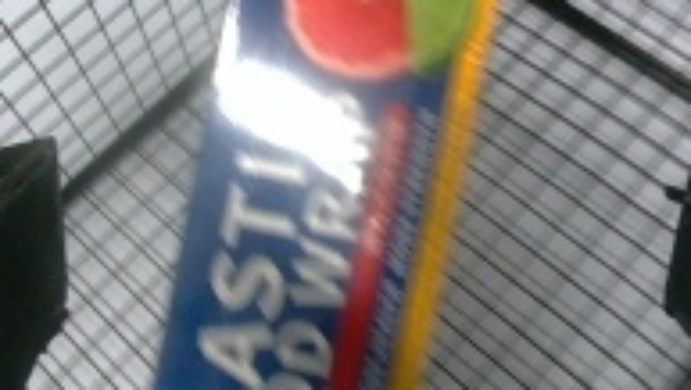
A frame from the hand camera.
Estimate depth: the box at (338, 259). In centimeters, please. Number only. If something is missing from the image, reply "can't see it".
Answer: 15.2
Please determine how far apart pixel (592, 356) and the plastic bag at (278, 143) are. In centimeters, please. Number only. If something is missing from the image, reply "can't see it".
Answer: can't see it
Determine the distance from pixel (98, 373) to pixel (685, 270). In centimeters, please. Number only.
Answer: 21.9
